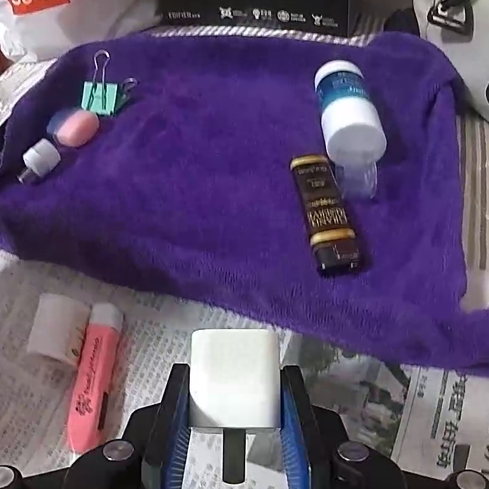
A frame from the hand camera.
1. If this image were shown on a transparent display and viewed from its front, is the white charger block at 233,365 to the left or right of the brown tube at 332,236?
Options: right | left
left
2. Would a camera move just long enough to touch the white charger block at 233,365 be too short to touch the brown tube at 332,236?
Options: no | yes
yes
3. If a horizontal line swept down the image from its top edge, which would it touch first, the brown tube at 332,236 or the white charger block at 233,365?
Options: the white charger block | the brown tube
the brown tube
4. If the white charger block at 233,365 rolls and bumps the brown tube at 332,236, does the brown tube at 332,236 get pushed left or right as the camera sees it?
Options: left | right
right
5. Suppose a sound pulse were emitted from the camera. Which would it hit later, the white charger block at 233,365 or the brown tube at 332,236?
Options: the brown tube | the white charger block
the brown tube
